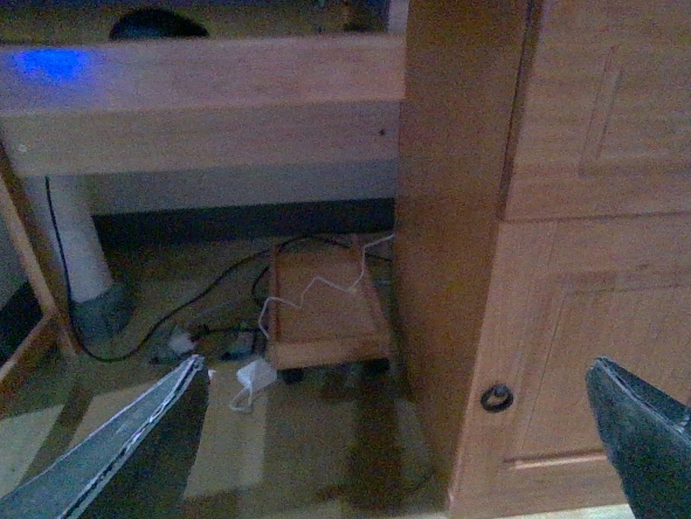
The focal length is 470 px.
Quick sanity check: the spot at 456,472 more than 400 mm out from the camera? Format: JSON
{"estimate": true}
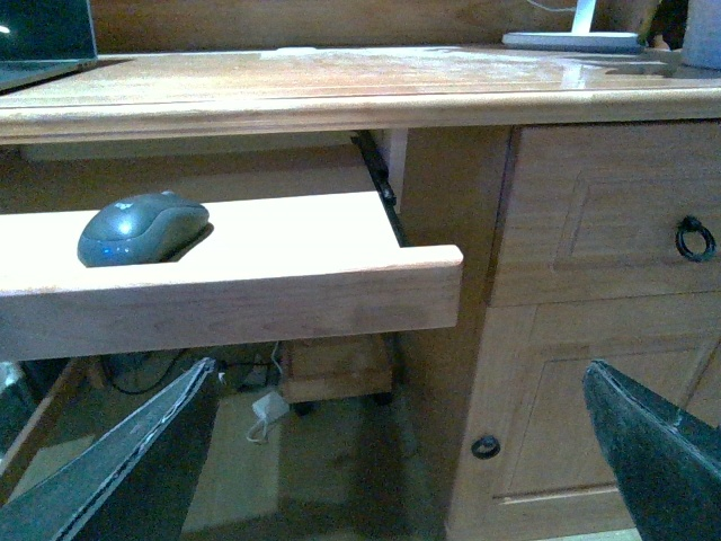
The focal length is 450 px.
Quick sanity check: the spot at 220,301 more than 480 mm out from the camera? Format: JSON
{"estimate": false}
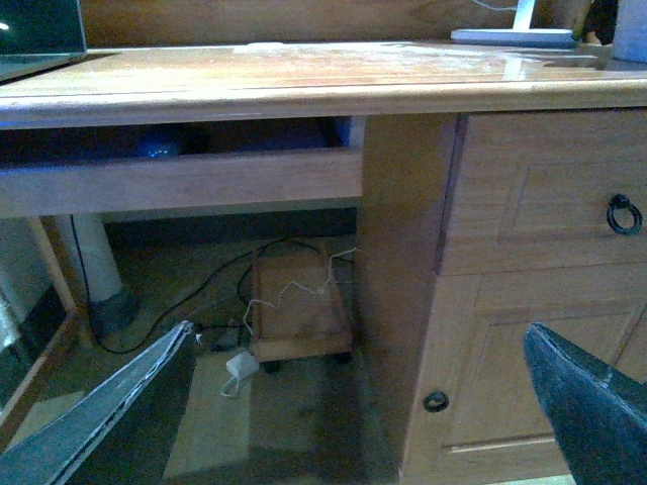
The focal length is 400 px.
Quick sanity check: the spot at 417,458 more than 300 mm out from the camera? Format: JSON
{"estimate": true}
